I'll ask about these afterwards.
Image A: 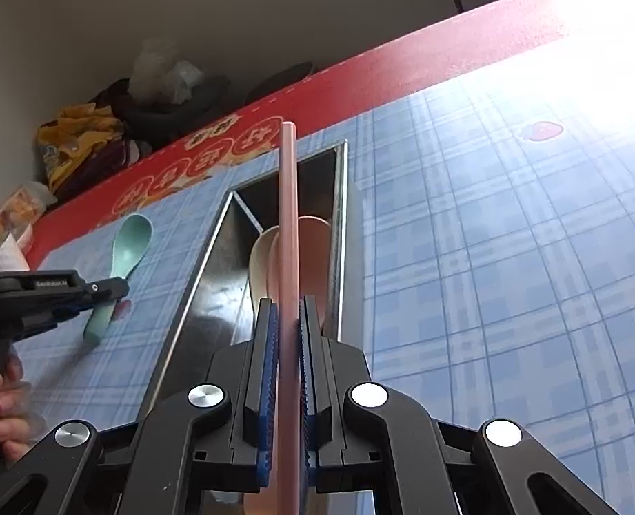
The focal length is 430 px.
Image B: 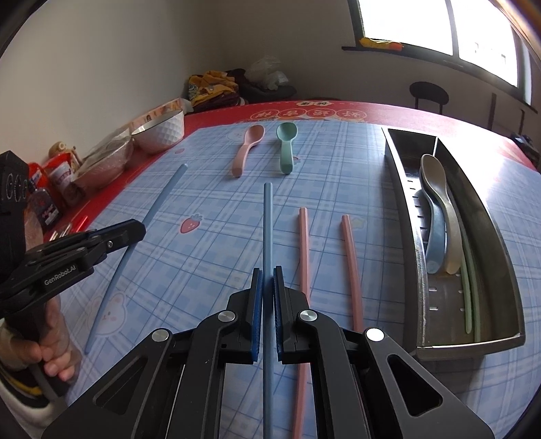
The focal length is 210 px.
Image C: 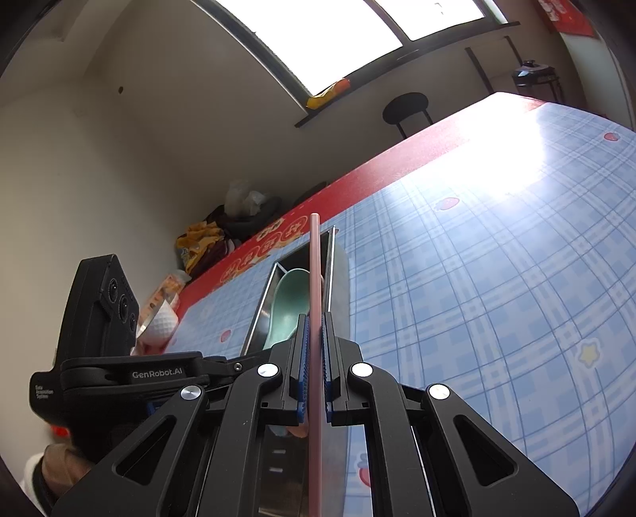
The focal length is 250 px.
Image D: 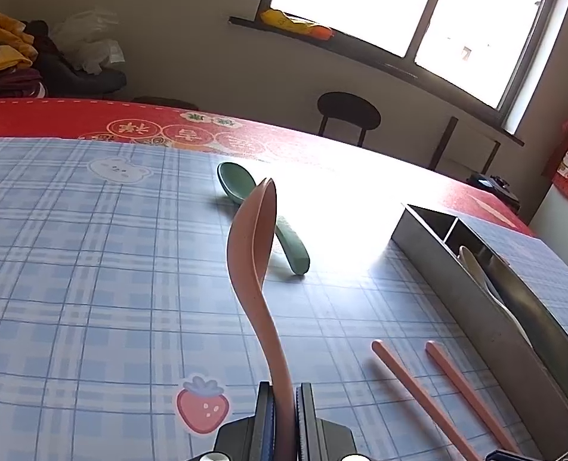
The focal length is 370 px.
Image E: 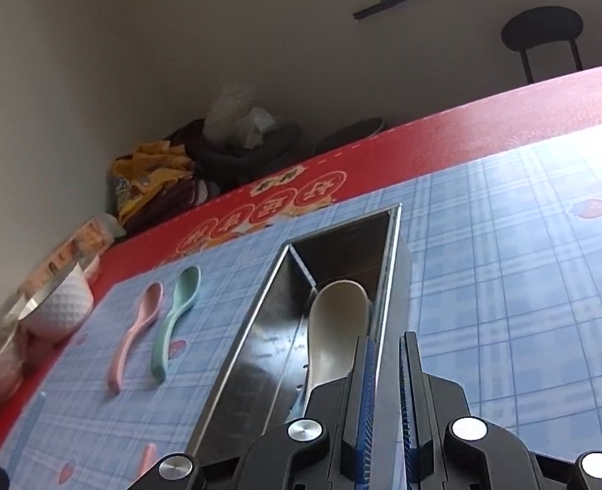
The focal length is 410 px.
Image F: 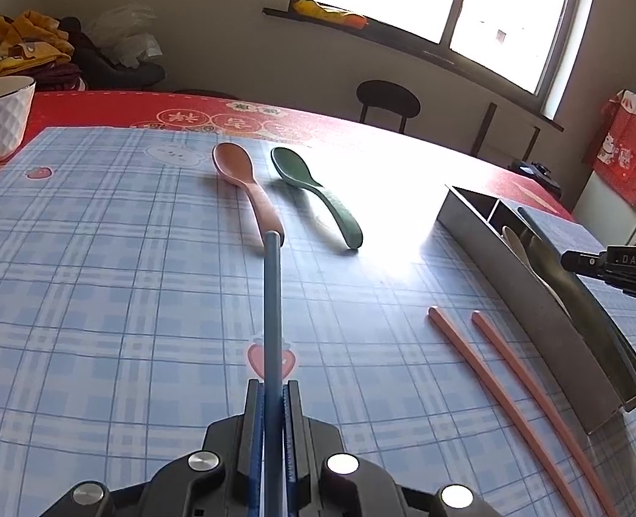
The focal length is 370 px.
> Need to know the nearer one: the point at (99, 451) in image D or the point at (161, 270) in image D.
the point at (99, 451) in image D
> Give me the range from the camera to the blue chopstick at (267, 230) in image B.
14.0 cm
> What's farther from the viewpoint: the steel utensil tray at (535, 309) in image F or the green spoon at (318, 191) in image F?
the green spoon
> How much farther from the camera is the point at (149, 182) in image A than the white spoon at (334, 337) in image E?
34.9 cm
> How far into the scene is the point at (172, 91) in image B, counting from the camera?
83.1 cm
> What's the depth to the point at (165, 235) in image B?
22.0 cm
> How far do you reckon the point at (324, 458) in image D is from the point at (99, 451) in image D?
9.9 cm
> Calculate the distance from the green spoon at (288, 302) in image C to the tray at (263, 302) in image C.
4.7 cm
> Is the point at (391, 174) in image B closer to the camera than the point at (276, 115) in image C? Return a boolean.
true
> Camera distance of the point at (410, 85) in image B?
83.6 cm
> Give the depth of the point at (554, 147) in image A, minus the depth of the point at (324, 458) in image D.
14.9 cm
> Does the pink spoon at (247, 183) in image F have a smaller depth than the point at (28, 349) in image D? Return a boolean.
false
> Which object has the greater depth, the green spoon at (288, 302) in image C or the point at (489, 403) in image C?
the green spoon at (288, 302) in image C
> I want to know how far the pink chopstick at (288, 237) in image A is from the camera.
14.8 cm
